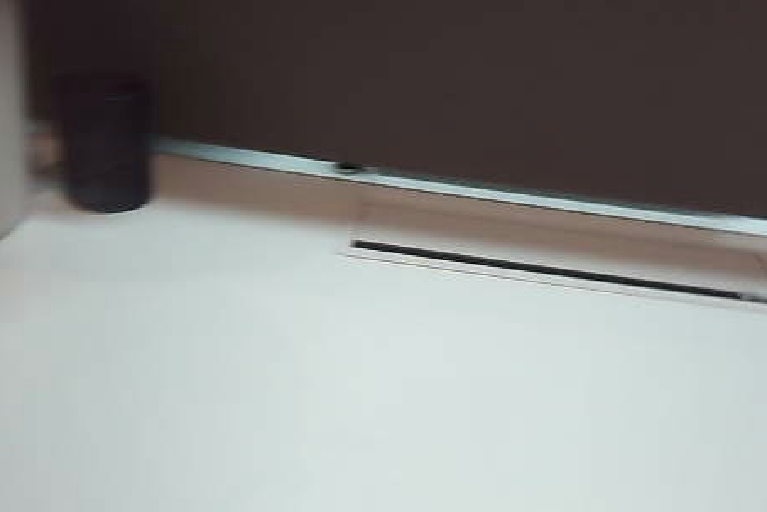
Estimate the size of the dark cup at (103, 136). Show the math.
Actual span ~ 12.2 cm
Opposite edges: (103, 73), (103, 212)
Span in pixels = 212 - 73 = 139 px
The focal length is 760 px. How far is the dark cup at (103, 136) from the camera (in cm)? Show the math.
Distance from the camera = focal length * actual span / span in pixels = 760 * 12.2 / 139 = 66.7 cm
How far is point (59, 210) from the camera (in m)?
0.67
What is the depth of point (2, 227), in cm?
61.2
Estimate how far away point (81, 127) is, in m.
0.63
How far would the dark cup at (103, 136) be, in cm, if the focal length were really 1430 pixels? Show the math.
Distance from the camera = focal length * actual span / span in pixels = 1430 * 12.2 / 139 = 125.5 cm
